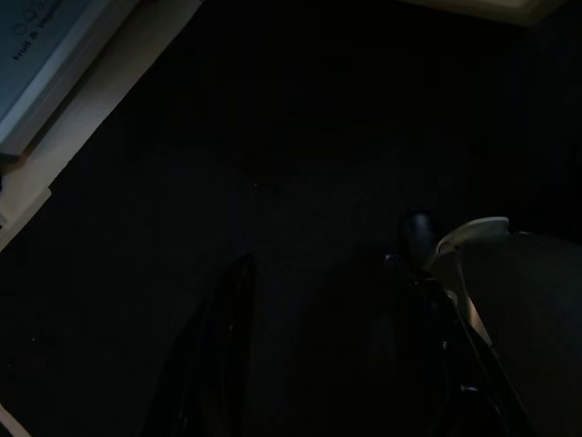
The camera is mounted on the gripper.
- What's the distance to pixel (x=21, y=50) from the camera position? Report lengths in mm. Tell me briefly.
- I'd estimate 529 mm.
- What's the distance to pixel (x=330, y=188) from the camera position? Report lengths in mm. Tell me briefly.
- I'd estimate 609 mm.
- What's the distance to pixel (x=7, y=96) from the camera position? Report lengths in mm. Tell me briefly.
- I'd estimate 565 mm.
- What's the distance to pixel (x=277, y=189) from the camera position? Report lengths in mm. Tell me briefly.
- I'd estimate 621 mm.
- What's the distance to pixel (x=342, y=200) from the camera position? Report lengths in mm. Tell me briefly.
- I'd estimate 608 mm.
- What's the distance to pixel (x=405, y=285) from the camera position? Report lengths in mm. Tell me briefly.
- I'd estimate 94 mm.
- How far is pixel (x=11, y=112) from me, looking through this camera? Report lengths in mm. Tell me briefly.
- Maybe 582 mm.
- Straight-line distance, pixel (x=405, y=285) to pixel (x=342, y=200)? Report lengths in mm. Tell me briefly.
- That's roughly 519 mm.
